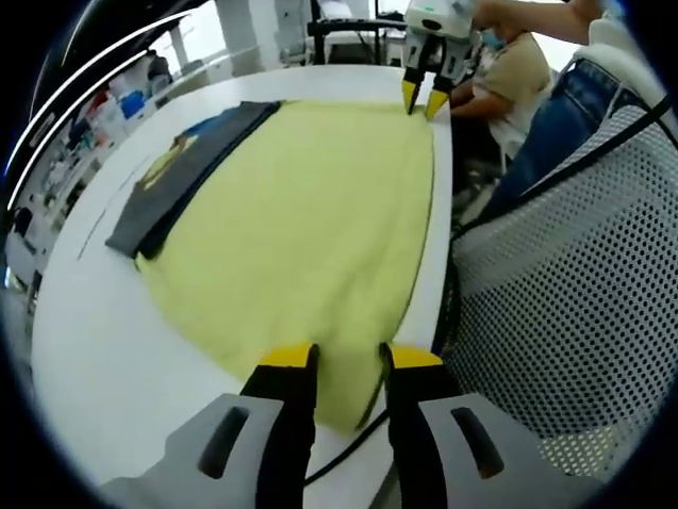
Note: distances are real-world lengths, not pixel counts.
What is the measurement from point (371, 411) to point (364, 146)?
0.759 ft

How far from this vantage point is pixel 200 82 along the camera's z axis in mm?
1788

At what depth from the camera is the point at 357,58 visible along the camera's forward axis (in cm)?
145.8

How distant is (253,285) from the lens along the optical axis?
14.9 centimetres

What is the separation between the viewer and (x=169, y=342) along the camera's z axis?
130 mm

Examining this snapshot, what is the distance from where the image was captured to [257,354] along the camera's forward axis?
0.125 metres

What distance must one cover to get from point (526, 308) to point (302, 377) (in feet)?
0.395

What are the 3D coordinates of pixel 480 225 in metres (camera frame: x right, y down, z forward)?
(0.103, -0.021, 0.141)

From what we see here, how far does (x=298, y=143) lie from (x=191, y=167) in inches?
6.02

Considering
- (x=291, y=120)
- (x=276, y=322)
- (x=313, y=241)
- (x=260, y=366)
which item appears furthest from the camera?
(x=291, y=120)

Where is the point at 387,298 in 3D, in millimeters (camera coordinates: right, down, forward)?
(30, 27, 136)

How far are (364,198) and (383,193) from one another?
17 mm

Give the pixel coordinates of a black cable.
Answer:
(350, 446)

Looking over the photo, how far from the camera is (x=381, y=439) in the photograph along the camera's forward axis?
9.2cm

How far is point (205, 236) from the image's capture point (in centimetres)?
17.7

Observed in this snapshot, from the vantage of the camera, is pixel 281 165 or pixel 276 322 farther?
pixel 281 165

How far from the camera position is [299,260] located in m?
0.155

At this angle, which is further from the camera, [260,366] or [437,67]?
[437,67]
